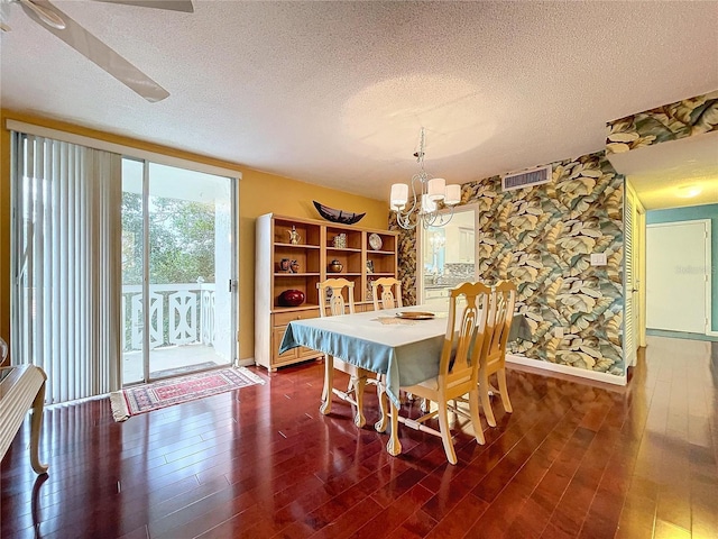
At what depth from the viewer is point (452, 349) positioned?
6.72 ft

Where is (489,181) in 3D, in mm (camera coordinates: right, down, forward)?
(1788, -1205, 4199)

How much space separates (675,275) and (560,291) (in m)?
3.83

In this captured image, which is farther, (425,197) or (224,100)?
(425,197)

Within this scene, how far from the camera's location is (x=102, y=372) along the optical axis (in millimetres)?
2816

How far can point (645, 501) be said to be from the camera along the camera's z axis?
5.04ft

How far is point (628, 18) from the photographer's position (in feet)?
4.87

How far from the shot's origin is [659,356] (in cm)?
412

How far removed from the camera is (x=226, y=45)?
5.55ft

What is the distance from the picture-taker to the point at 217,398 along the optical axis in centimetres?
281

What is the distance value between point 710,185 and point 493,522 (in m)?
4.34

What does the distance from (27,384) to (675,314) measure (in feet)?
27.3

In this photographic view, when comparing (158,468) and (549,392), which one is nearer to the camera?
(158,468)

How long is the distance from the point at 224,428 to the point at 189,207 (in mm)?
2512

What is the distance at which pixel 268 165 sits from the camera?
3717 millimetres

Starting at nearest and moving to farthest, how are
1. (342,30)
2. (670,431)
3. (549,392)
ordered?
(342,30) → (670,431) → (549,392)

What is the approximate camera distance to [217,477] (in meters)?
1.72

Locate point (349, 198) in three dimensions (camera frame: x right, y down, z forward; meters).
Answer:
(-0.16, -1.16, 5.02)

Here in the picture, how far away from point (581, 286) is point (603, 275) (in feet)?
0.75

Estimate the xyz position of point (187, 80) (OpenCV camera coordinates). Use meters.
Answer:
(-1.12, -1.24, 2.01)

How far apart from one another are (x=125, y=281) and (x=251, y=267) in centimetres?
129

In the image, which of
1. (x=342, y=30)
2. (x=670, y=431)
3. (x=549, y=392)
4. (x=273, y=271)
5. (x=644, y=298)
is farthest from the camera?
(x=644, y=298)
